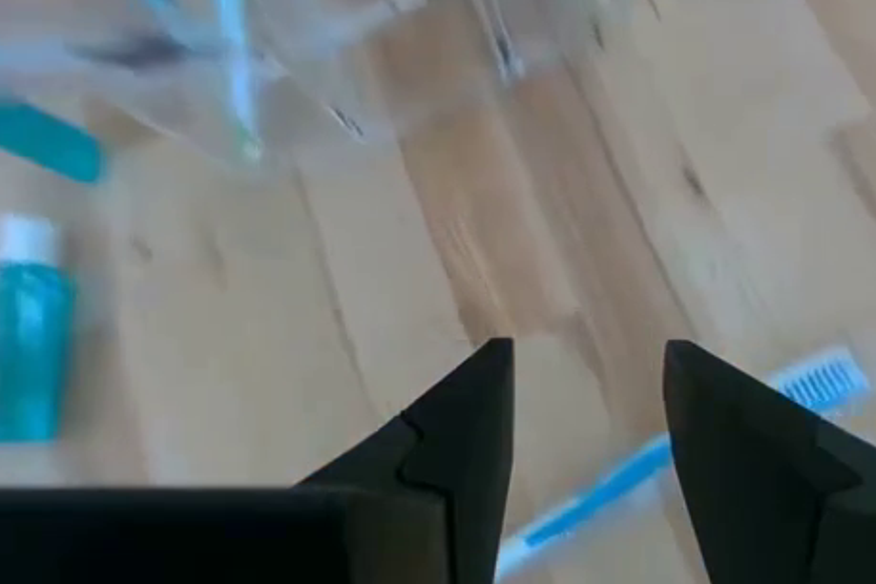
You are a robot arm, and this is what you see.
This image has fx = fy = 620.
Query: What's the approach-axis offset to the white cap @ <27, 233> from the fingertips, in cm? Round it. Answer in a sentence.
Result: The along-axis distance from the fingertips to the white cap @ <27, 233> works out to 14 centimetres.
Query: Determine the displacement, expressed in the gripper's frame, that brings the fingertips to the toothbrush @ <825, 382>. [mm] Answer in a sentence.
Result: Measured from the fingertips in the end effector's frame, the toothbrush @ <825, 382> lies 89 millimetres to the right, 58 millimetres down and 86 millimetres forward.
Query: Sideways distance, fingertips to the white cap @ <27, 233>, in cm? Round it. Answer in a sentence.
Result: To be in line with the white cap @ <27, 233>, the fingertips should slide 22 centimetres to the left.
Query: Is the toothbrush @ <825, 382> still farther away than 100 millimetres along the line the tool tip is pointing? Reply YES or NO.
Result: NO.
